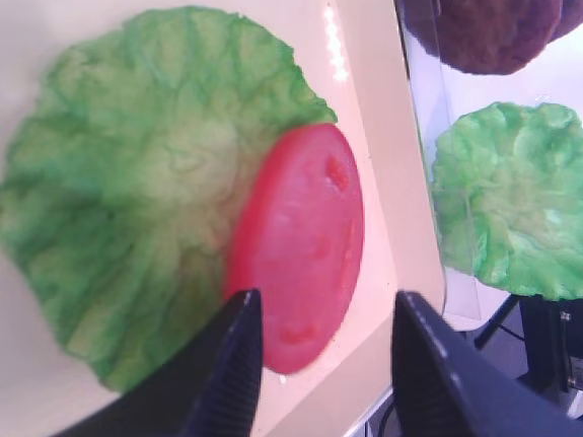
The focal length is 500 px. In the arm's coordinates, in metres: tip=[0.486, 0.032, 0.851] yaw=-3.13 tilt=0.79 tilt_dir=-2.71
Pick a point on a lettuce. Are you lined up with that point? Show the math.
Lettuce: pixel (133, 177)
Spot straight below the gripper: (252, 285)
Offset right in the image ≈ -0.026 m
Offset up in the image ≈ 0.032 m
Image right, in the arm's axes = (cos(yaw), sin(yaw)) = (cos(-3.13), sin(-3.13)) = (-1.000, -0.012)
Image up, in the arm's axes = (-sin(yaw), cos(yaw)) = (0.012, -1.000)
Move = offset right * image right + offset up * image up = -0.026 * (-1.000, -0.012) + 0.032 * (0.012, -1.000) = (0.026, -0.032) m
Target = tip + move = (0.486, 0.032) + (0.026, -0.032) = (0.512, 0.000) m
Distance to move = sqrt(0.026^2 + (-0.032)^2) = 0.041 m
Lined up (within 0.02 m)? 0.041 >= 0.02, so no
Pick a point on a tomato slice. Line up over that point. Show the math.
Tomato slice: pixel (299, 242)
Spot straight below the gripper: (252, 285)
Offset right in the image ≈ 0.018 m
Offset up in the image ≈ 0.011 m
Image right, in the arm's axes = (cos(yaw), sin(yaw)) = (cos(-3.13), sin(-3.13)) = (-1.000, -0.012)
Image up, in the arm's axes = (-sin(yaw), cos(yaw)) = (0.012, -1.000)
Move = offset right * image right + offset up * image up = 0.018 * (-1.000, -0.012) + 0.011 * (0.012, -1.000) = (-0.018, -0.011) m
Target = tip + move = (0.486, 0.032) + (-0.018, -0.011) = (0.468, 0.021) m
Distance to move = sqrt((-0.018)^2 + (-0.011)^2) = 0.021 m
Lined up before the move (within 0.02 m)? 0.021 >= 0.02, so no
